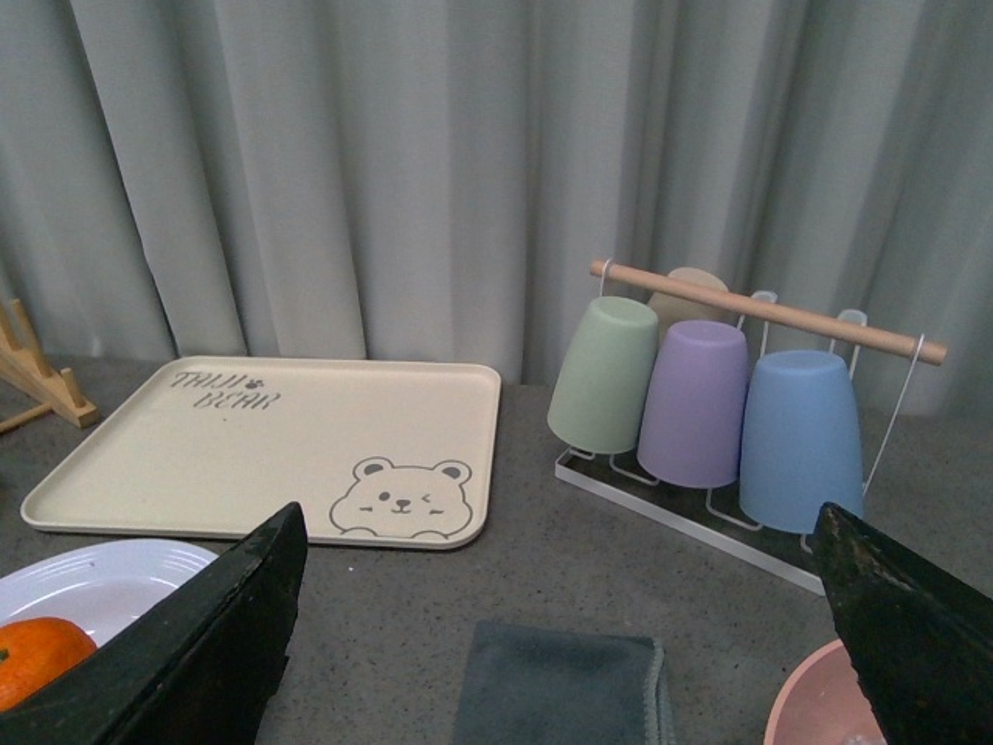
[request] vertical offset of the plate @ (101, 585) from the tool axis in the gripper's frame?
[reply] 26.0 cm down
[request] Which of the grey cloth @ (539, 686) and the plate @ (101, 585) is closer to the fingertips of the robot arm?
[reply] the grey cloth
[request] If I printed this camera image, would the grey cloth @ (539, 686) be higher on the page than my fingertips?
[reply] no
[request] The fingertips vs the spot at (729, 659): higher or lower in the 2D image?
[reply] higher
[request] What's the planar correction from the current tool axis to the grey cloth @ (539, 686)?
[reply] 1.6 cm right / 27.1 cm down
